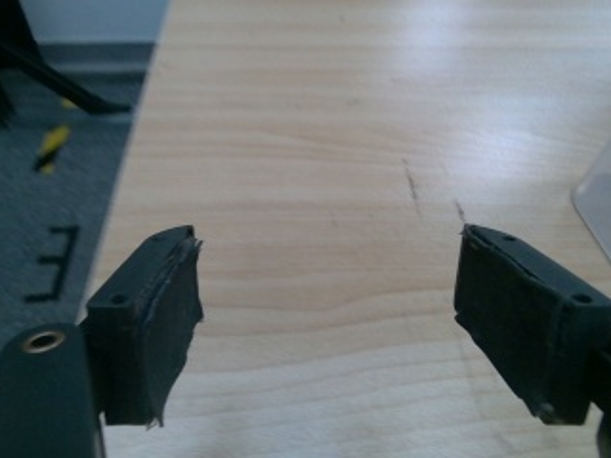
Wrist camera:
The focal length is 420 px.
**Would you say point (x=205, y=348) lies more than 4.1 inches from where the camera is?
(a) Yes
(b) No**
a

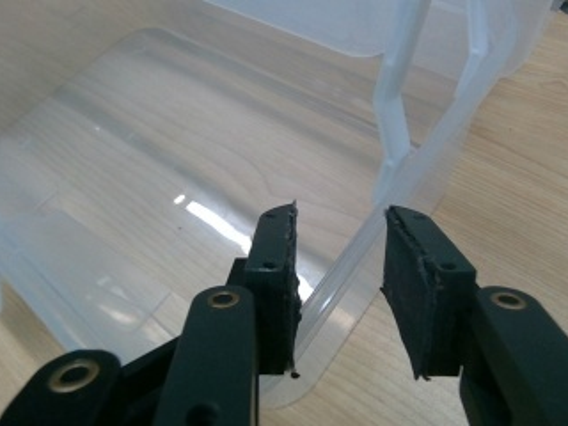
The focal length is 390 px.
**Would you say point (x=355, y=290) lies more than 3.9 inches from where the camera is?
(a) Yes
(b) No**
a

